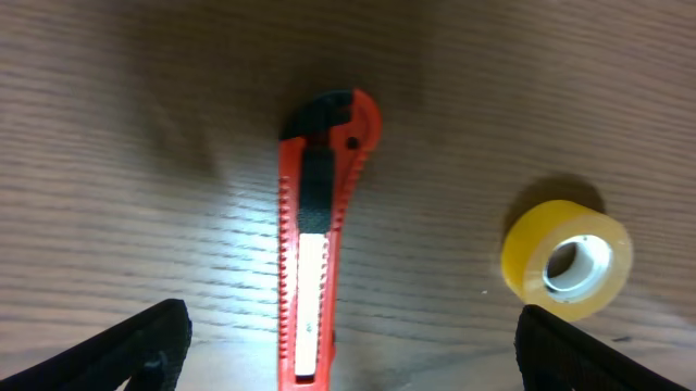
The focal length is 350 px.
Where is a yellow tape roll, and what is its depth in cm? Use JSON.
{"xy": [573, 293], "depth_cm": 16.6}
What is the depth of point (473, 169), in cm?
15.6
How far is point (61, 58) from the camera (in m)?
0.12
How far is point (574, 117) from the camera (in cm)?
15.7
